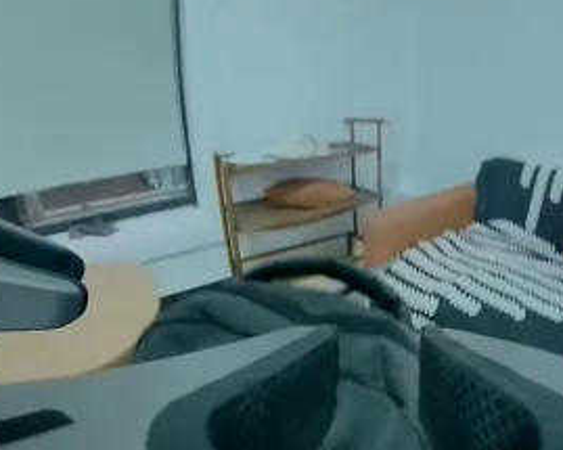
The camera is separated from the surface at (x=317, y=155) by 144.6 cm.
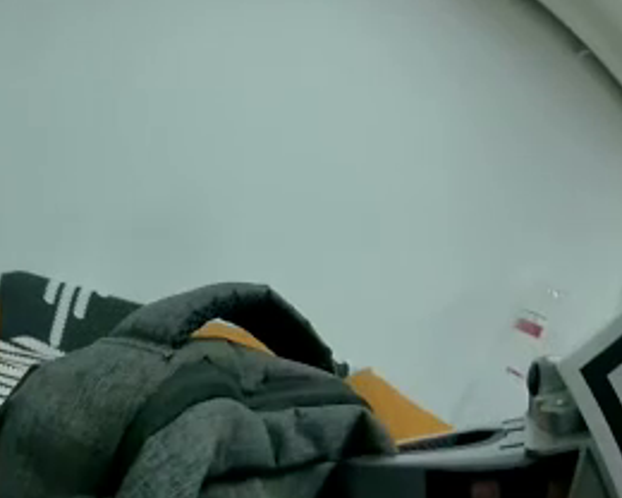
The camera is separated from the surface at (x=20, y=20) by 125.4 cm.
